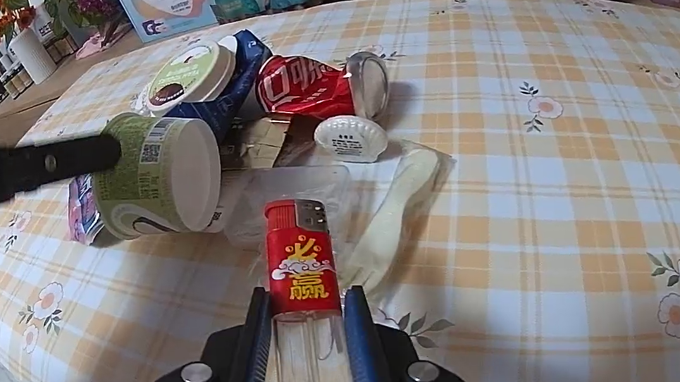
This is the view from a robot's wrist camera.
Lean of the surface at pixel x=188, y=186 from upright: 8°
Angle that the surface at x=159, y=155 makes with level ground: 31°
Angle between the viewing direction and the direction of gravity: 45°
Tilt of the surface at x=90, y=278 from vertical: 90°
